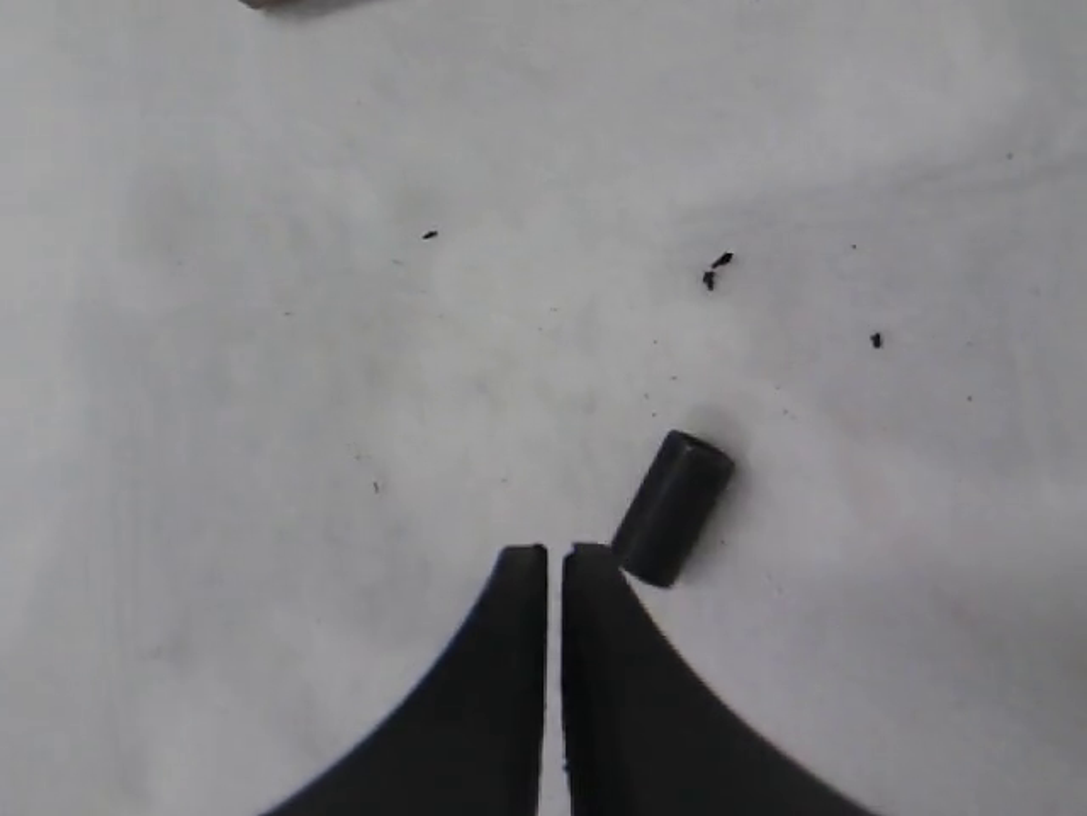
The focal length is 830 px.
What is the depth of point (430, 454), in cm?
23.2
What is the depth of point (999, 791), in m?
0.18
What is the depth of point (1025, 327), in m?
0.18
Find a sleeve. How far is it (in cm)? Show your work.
Pixel: (675, 507)
Edge pixels: (637, 574), (706, 442)
Span in the image = sqrt((706 - 637)^2 + (574 - 442)^2) = 149 px
True span ≈ 3.5 cm
Distance = focal length * true span / span in the image = 830 * 3.5 / 149 = 19.5 cm
